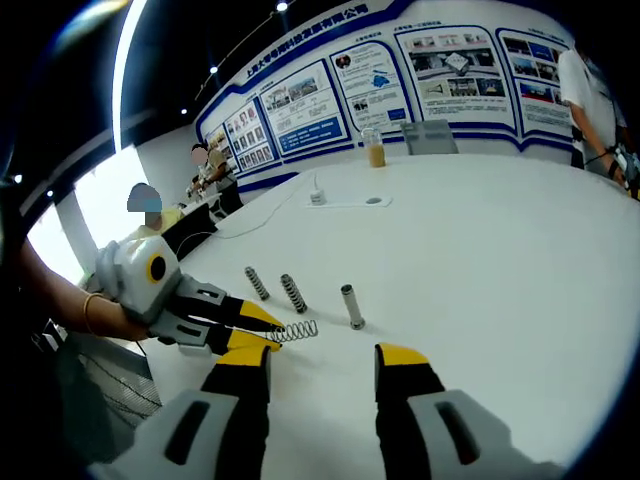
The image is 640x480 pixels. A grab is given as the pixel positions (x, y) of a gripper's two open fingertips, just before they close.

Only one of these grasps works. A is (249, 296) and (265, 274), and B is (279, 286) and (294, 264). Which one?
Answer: A

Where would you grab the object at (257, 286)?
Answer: [[247, 287], [267, 281]]

